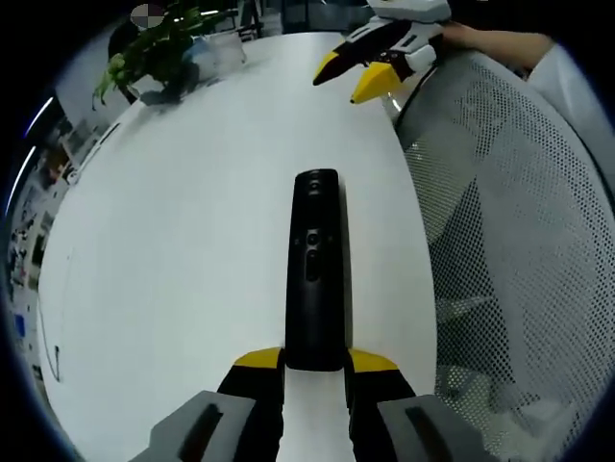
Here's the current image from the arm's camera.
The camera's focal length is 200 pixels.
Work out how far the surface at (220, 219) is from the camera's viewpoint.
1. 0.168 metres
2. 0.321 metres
1.
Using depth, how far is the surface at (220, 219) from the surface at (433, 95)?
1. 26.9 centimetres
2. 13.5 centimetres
1.
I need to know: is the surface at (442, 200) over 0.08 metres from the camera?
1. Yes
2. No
1.
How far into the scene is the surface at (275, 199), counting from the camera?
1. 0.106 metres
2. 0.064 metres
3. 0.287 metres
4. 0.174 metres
4.
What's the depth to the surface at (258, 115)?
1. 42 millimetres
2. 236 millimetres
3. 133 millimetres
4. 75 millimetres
2.
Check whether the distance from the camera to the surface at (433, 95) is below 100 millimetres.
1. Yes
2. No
2.
